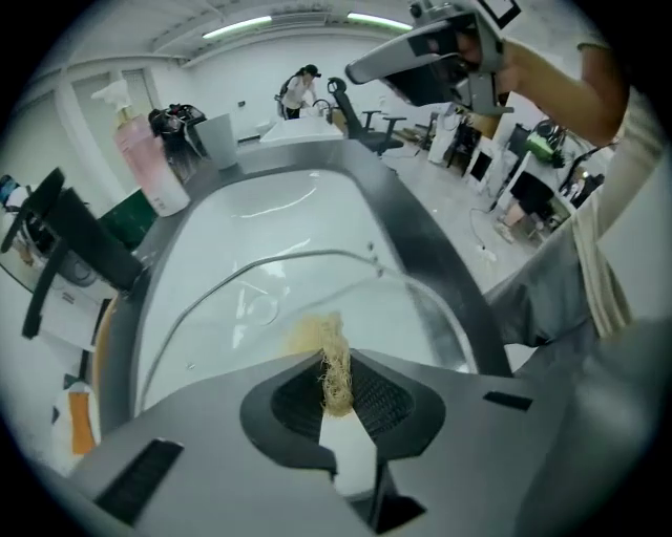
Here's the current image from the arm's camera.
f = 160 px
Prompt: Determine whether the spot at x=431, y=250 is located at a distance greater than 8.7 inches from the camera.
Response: no

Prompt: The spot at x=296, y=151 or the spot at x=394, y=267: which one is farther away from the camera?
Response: Between the spot at x=394, y=267 and the spot at x=296, y=151, the one that lies farther from the camera is the spot at x=296, y=151.

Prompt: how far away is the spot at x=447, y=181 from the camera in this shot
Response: Relative to the camera, the spot at x=447, y=181 sits at a depth of 77.4 inches.

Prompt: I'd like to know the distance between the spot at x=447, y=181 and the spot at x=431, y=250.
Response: The spot at x=431, y=250 lies at a distance from the spot at x=447, y=181 of about 109.4 inches.

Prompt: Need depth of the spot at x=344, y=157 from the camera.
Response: The distance between the lens and the spot at x=344, y=157 is 11.7 inches.

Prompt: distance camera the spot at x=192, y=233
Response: The range from the camera to the spot at x=192, y=233 is 8.0 inches.

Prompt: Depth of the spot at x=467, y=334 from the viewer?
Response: The depth of the spot at x=467, y=334 is 4.5 inches.

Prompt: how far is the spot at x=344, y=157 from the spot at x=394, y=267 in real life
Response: Taking depth into account, the spot at x=394, y=267 and the spot at x=344, y=157 are 10.9 inches apart.

